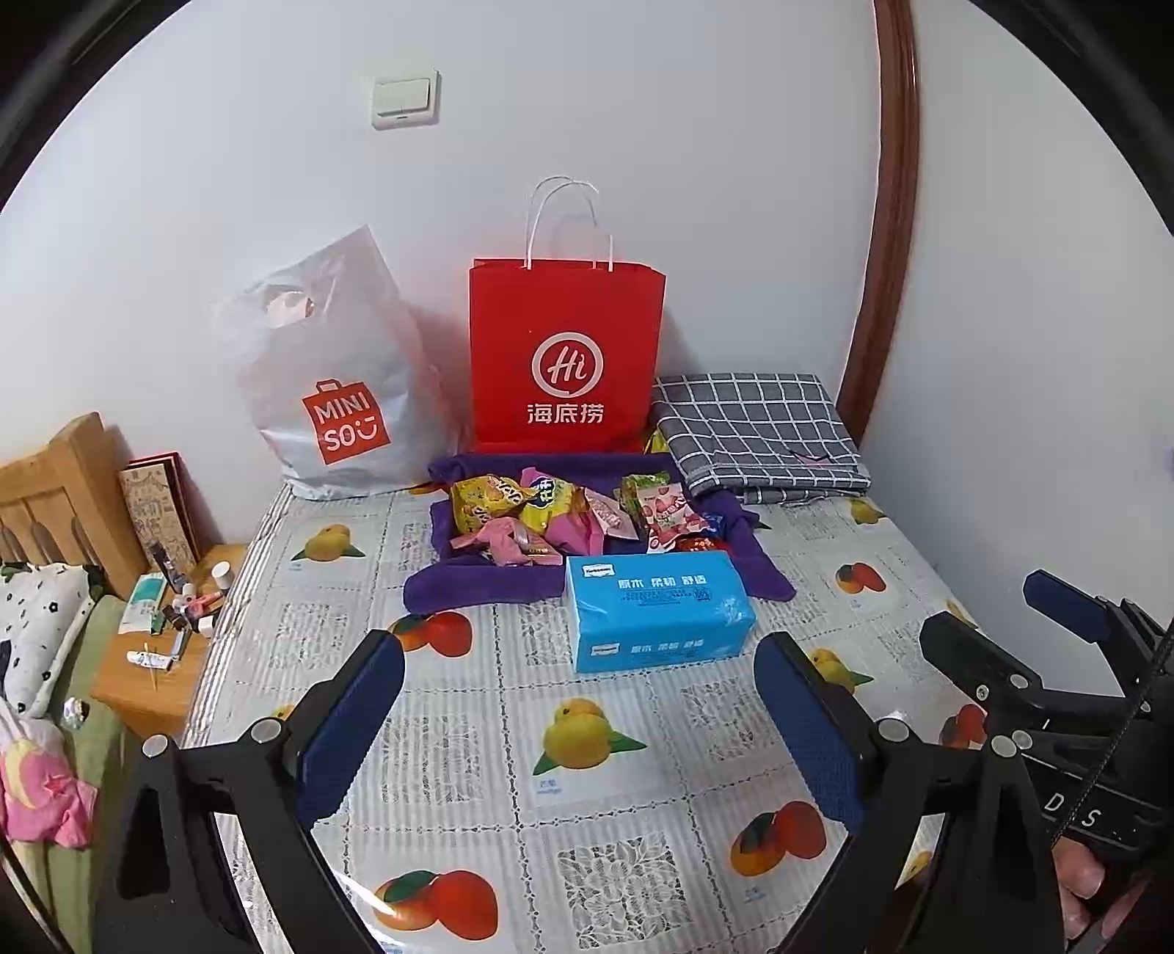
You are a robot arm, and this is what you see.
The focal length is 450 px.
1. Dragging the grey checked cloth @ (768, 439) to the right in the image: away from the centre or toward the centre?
away from the centre
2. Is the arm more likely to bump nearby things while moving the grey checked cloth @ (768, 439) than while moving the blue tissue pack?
yes
